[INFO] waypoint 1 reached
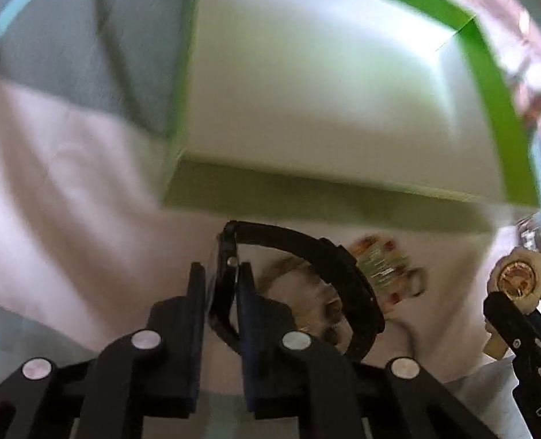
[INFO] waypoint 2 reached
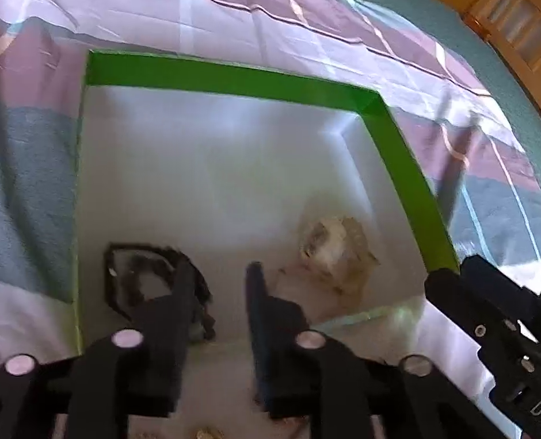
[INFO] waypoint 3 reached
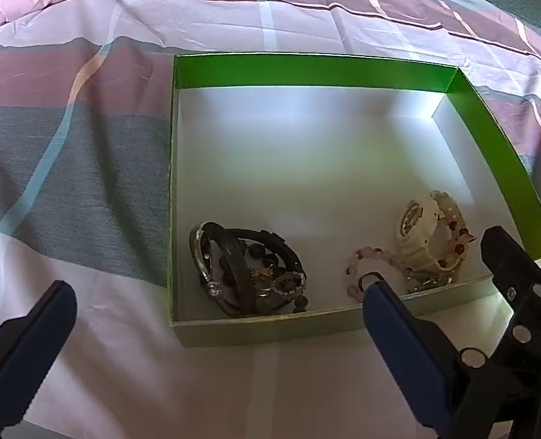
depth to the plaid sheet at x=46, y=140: 278 mm
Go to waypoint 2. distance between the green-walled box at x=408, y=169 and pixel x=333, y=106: 98 mm
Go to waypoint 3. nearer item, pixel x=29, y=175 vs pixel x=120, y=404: Pixel x=120, y=404
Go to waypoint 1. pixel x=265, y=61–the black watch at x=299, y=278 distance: 151 mm
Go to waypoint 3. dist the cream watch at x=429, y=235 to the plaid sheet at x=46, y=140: 337 mm
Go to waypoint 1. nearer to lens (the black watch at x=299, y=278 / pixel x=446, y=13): The black watch at x=299, y=278
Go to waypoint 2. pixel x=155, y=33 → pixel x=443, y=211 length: 402 mm
